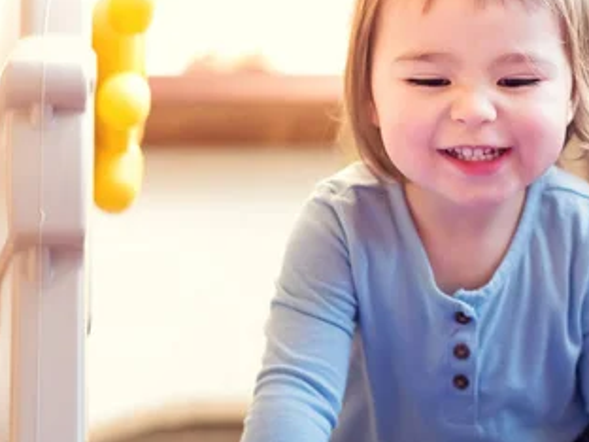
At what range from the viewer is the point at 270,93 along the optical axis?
120cm

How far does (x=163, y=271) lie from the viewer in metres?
1.20

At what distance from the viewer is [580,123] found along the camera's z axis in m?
0.76

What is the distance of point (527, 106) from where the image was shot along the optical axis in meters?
0.69

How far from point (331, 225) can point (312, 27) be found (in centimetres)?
55

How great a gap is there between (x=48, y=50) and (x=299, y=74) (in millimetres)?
606

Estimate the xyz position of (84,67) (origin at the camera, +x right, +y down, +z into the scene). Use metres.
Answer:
(-0.10, -0.08, 0.64)

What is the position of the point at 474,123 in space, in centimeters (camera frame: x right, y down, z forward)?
(10, -5, 68)

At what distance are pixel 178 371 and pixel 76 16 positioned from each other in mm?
554

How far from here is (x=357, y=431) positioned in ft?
2.60

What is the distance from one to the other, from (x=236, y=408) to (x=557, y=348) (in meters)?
0.47

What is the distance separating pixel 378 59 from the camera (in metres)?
0.73

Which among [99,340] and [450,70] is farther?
[99,340]

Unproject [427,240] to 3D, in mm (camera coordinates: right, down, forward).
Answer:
(79, 12, 765)

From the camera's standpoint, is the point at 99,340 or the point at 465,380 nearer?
the point at 465,380

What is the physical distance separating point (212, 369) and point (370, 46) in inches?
20.4

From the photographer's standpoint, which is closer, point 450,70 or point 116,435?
point 450,70

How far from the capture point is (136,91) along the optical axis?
78 cm

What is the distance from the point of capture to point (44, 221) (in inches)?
24.8

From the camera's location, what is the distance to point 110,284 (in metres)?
1.18

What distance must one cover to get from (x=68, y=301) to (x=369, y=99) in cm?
23
